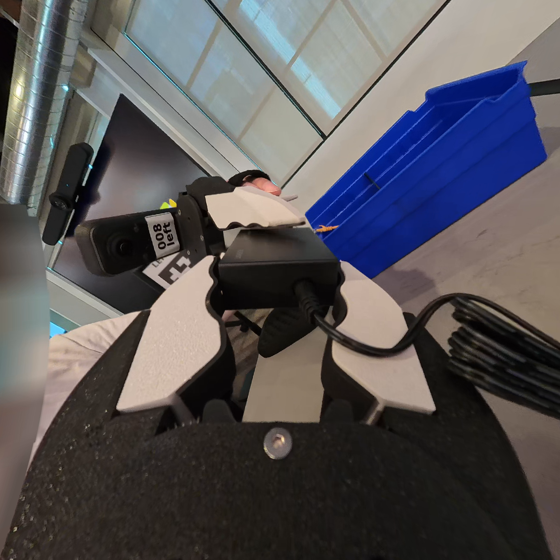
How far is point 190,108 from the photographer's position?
248.8 centimetres

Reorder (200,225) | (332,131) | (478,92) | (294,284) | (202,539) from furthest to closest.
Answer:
(332,131), (478,92), (200,225), (294,284), (202,539)

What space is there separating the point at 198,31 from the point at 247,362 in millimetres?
3144

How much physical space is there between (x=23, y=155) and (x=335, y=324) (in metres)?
3.400

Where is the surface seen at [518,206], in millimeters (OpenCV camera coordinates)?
(244, -75, 240)

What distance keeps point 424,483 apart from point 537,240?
0.870 ft

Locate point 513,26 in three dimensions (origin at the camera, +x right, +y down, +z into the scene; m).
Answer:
(1.847, -2.002, 1.857)

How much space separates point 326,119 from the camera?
2409mm

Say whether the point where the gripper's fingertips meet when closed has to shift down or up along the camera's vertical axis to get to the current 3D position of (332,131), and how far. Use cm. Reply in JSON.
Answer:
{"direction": "up", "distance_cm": 153.7}

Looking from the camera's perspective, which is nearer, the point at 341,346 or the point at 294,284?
the point at 341,346

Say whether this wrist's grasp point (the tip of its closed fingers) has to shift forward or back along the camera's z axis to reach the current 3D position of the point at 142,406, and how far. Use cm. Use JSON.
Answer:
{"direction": "back", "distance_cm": 8.4}

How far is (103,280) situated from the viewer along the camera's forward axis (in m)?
2.060

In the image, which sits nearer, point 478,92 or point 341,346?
point 341,346

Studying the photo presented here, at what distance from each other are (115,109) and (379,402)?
198.9 cm

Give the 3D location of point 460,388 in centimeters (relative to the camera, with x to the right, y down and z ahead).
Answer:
(4.9, 3.0, 6.4)

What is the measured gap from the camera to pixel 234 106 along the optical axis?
8.096 feet

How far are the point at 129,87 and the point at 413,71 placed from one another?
251.4cm

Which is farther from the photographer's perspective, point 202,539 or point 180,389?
point 180,389

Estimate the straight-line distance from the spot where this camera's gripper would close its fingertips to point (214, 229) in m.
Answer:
0.098

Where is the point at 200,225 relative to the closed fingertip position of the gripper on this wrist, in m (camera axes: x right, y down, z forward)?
(-0.069, -0.037, 0.062)

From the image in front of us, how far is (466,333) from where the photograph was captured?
0.235 ft

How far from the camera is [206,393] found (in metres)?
0.067

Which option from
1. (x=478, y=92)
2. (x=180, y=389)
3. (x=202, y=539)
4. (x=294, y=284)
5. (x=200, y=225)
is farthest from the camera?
(x=478, y=92)

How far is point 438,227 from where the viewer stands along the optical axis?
29.9 cm

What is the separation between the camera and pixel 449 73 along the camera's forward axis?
2.046 meters

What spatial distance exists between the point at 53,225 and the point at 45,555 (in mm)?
2420

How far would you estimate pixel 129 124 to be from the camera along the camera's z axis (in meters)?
1.443
